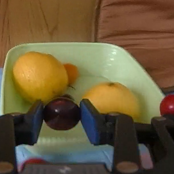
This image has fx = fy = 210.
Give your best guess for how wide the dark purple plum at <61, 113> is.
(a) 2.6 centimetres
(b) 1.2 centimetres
(a)
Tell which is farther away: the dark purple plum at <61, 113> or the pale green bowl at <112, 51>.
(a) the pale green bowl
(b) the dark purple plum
(a)
